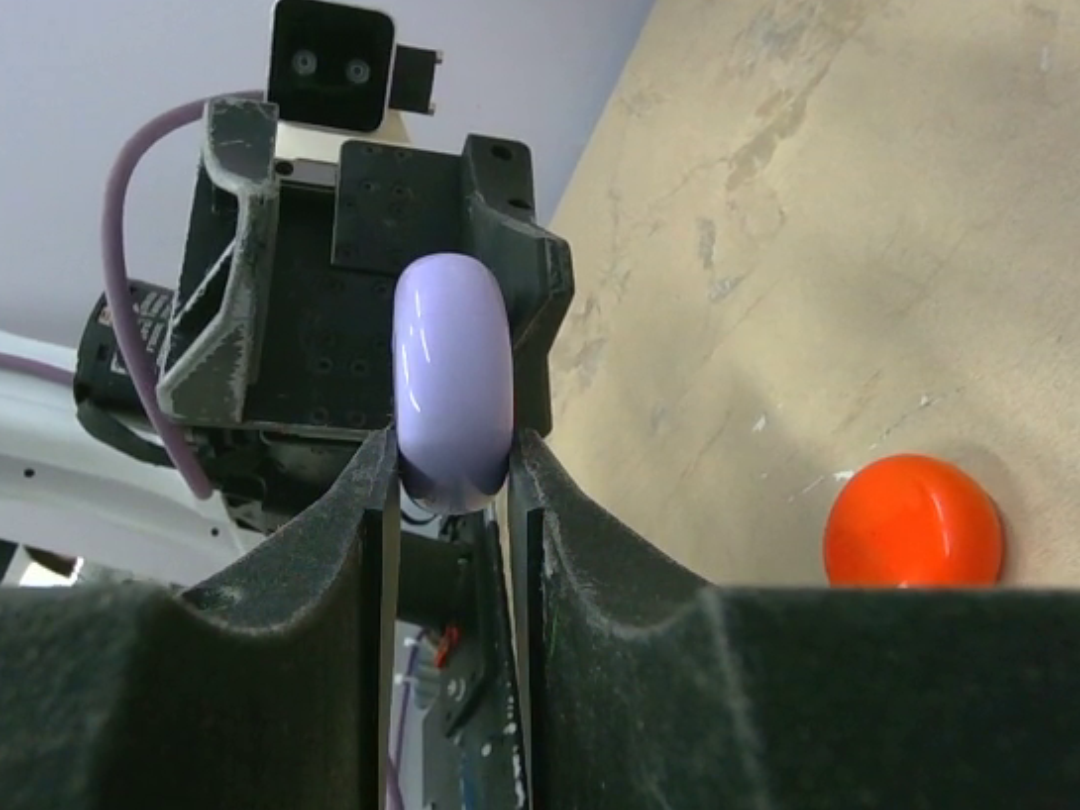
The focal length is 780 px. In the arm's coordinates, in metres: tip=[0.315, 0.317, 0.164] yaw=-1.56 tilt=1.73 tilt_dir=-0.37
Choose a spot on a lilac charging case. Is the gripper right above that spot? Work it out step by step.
Lilac charging case: pixel (452, 339)
Where the gripper would land: (1052, 659)
Gap right in the picture ≈ 0.024 m (as if seen from straight overhead; perspective puts the point's pixel left of the landing spot)
Gap up in the picture ≈ -0.008 m (as if seen from straight overhead; perspective puts the point's pixel above the landing spot)
Picture right, in the arm's axes = (cos(yaw), sin(yaw)) = (cos(-1.56), sin(-1.56)) = (0.011, -1.000)
Picture up, in the arm's axes = (-sin(yaw), cos(yaw)) = (1.000, 0.011)
Move = gap right * picture right + gap up * picture up = 0.024 * (0.011, -1.000) + (-0.008) * (1.000, 0.011) = (-0.008, -0.024) m
Target = tip + move = (0.315, 0.317) + (-0.008, -0.024) = (0.307, 0.293) m
Length of the move = sqrt((-0.008)^2 + (-0.024)^2) = 0.025 m
Lined up (within 0.02 m)? 0.025 >= 0.02, so no
